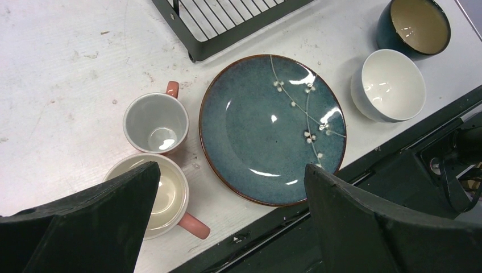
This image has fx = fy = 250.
Question: what's the camera-frame offset from the white bowl @ (x=389, y=93) to the teal plate @ (x=273, y=129) (left/right, up/down, forward/back)? In cm, please. Use signs: + is left and up and forward.
Answer: 20.9, -6.5, -6.6

Question: Is the dark bowl @ (x=414, y=25) to the left or right of the teal plate @ (x=273, y=129) in the image?
Answer: right

Question: Is the white bowl @ (x=389, y=93) wider than 20 centimeters in width?
Answer: no

Question: On the screen, to get to the white bowl @ (x=389, y=93), which vertical direction does the dark bowl @ (x=414, y=25) need to take?
Answer: down

